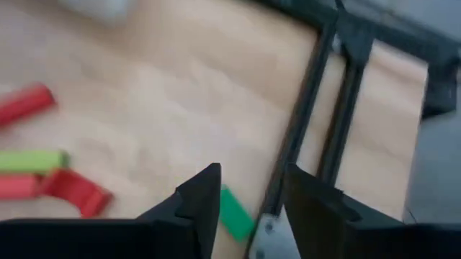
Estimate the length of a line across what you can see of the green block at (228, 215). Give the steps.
Real size ≈ 2.9 cm
Opposite edges: (221, 221), (241, 206)
Size in the image = √((241 - 221)² + (221 - 206)²) = 25 px
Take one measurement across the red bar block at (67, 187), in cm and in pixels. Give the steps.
Real size ≈ 6.4 cm
Opposite edges: (48, 177), (103, 208)
Size in the image = √((103 - 48)² + (208 - 177)²) = 63 px
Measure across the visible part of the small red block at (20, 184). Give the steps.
Real size ≈ 2.3 cm
Opposite edges: (20, 175), (20, 198)
Size in the image = 198 - 175 = 23 px
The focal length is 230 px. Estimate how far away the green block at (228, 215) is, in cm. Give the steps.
Distance from the camera = focal length × real size / size in the image = 230 × 2.9 / 25 = 26.7 cm
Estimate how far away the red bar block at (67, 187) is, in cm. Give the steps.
Distance from the camera = focal length × real size / size in the image = 230 × 6.4 / 63 = 23.4 cm
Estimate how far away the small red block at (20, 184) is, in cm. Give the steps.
Distance from the camera = focal length × real size / size in the image = 230 × 2.3 / 23 = 23.0 cm
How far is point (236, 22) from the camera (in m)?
0.346
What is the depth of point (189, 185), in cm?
7.8
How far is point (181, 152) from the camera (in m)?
0.291
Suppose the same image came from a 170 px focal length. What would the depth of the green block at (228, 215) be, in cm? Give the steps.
Distance from the camera = focal length × real size / size in the image = 170 × 2.9 / 25 = 19.7 cm
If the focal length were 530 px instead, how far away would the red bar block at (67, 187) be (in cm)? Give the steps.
Distance from the camera = focal length × real size / size in the image = 530 × 6.4 / 63 = 53.8 cm
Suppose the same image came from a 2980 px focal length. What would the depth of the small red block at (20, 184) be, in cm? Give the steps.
Distance from the camera = focal length × real size / size in the image = 2980 × 2.3 / 23 = 298.0 cm
